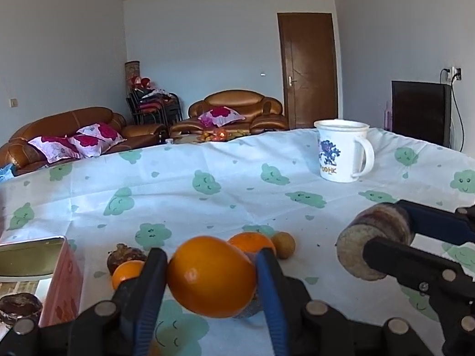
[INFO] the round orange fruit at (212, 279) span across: 1.5in.
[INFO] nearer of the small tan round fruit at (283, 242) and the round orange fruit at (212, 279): The round orange fruit.
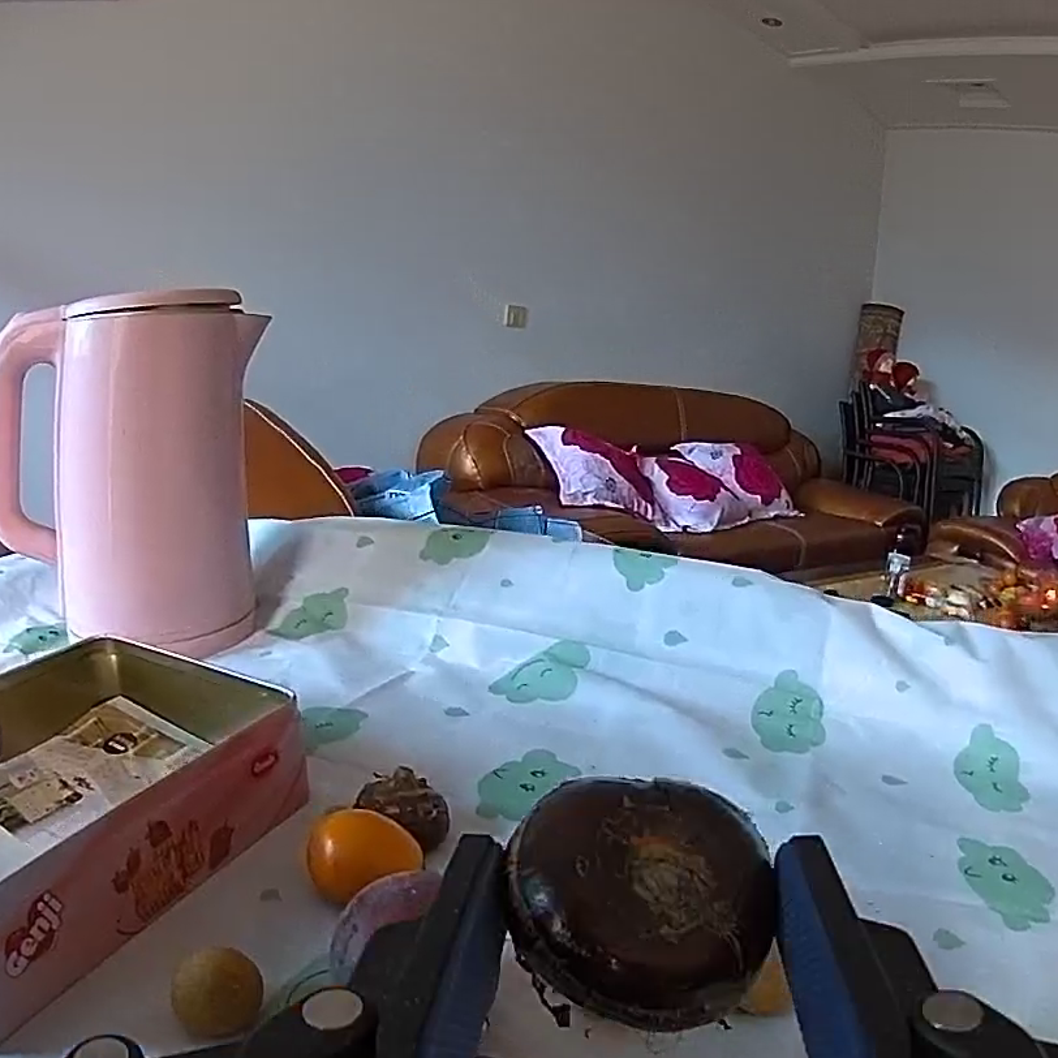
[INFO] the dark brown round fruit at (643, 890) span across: 1.5in.
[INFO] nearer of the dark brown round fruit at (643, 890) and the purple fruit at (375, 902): The dark brown round fruit.
